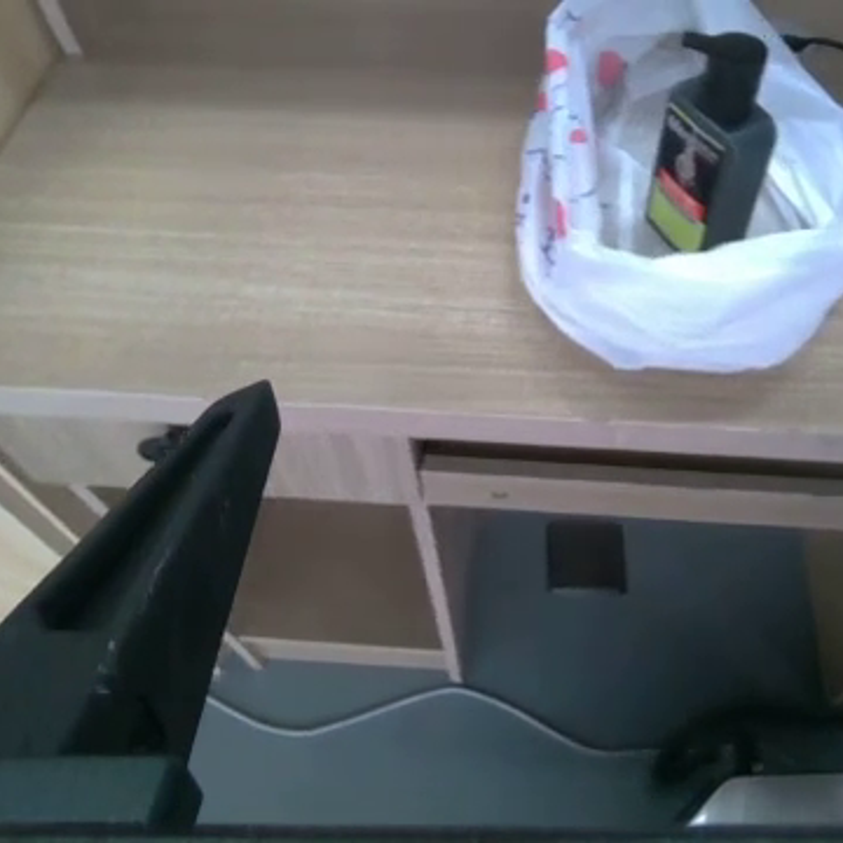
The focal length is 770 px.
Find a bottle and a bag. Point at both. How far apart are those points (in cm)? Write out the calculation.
Bottle: at (717, 141), depth ≈ 41.1 cm
Bag: at (706, 312), depth ≈ 37.6 cm
Gap across the image ≈ 9.9 cm
Depth gap = 41.1 − 37.6 = 3.5 cm
Straight-line distance = √(gap across the image² + depth gap²) = √(9.9² + 3.5²) = 10.5 cm
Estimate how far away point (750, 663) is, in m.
1.059
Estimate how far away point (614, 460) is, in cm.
50.9
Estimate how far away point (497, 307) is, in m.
0.464
